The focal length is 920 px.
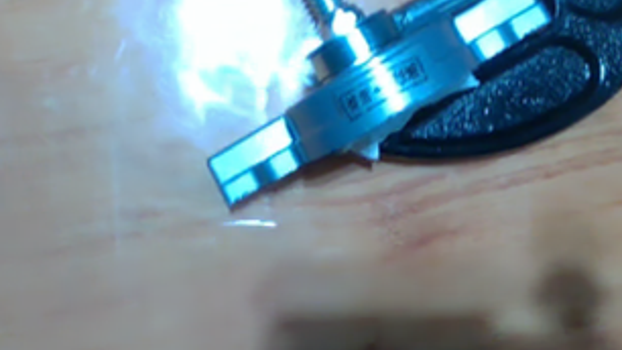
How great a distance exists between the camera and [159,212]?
406 millimetres

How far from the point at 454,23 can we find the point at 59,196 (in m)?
0.188

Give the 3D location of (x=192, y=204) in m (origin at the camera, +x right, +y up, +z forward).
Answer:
(-0.053, -0.013, 0.407)

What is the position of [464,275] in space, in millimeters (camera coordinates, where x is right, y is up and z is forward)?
(68, -45, 413)

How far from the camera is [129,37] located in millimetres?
404

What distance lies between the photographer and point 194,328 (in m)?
0.408

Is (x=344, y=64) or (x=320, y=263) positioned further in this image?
(x=320, y=263)

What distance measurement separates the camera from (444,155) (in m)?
0.397

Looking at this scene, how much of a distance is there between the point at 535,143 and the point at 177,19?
0.548 ft

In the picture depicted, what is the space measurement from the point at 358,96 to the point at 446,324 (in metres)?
0.138

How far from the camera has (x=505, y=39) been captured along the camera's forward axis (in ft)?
1.202

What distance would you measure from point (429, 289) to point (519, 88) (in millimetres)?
96

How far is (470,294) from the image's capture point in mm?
413

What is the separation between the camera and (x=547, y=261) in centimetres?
41.5

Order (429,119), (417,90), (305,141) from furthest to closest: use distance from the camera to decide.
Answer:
(429,119) > (305,141) > (417,90)

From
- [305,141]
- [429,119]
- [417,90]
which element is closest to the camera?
[417,90]

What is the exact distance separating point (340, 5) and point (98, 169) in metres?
0.128

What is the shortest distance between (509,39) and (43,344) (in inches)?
9.39

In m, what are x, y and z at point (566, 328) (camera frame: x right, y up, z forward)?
(0.113, -0.068, 0.415)

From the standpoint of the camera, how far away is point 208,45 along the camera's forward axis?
1.331 feet

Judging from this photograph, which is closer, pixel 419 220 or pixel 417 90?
pixel 417 90

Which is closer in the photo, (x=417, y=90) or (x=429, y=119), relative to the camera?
(x=417, y=90)

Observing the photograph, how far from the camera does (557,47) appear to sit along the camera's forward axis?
39.8cm
